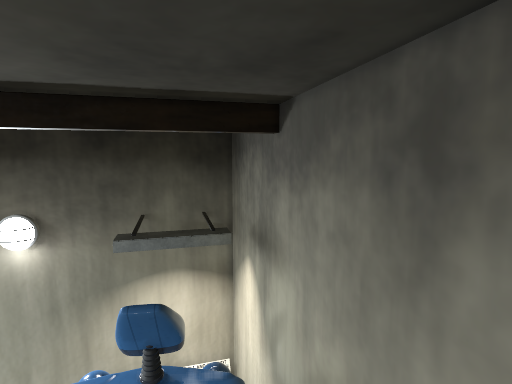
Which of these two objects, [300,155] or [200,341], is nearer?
[300,155]

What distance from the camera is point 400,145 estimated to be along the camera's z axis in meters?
0.52

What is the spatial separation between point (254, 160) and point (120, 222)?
953mm

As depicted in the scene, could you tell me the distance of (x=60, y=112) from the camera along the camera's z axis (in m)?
0.90

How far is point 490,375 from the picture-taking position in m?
0.38

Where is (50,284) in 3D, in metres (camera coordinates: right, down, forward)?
(-1.185, 0.533, 1.767)

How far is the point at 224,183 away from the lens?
1966mm

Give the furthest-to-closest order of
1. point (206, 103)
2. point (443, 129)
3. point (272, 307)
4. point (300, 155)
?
point (272, 307) > point (206, 103) > point (300, 155) > point (443, 129)

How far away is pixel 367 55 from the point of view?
552 millimetres

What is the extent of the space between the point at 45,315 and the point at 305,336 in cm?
164.1

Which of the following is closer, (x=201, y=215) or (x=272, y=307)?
(x=272, y=307)

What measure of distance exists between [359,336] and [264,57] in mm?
596

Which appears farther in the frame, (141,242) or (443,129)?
(141,242)

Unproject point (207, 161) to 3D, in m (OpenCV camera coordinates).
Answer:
(-0.304, -0.191, 1.922)

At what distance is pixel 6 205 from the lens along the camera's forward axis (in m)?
1.67

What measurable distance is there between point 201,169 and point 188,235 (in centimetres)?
61.1

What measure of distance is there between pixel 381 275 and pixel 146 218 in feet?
5.17

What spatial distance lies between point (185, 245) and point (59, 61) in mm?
958

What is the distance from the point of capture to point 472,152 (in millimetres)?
392

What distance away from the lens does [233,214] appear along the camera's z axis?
1977 millimetres

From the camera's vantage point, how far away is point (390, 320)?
1.815ft

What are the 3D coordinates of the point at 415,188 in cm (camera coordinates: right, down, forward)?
(25.3, -0.6, 48.6)

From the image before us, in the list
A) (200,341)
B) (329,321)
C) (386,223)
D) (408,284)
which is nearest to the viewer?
(408,284)
